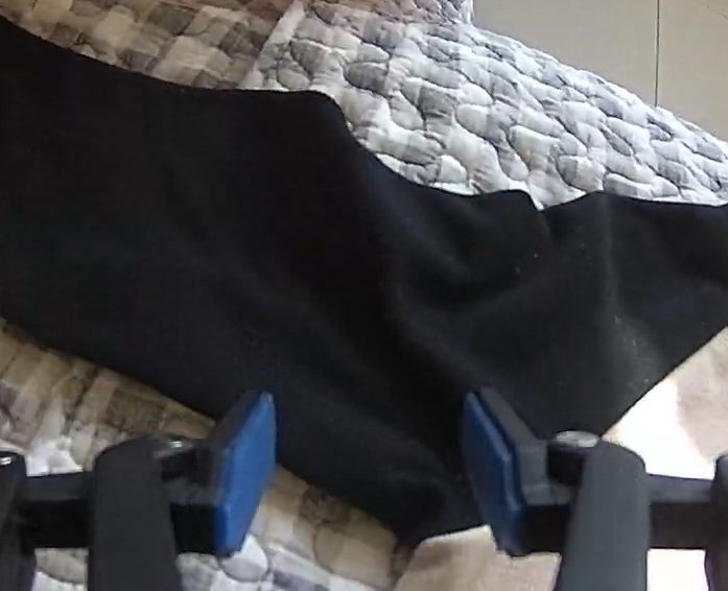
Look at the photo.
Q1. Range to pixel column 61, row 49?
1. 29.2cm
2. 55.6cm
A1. 1

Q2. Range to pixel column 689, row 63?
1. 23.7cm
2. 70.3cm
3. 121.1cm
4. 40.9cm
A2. 3

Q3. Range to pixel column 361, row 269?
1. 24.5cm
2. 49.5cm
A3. 1

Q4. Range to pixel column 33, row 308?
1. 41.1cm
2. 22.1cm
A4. 2

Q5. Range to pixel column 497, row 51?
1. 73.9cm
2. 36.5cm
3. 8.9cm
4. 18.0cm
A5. 2

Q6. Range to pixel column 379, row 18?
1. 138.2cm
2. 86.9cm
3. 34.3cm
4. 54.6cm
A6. 3

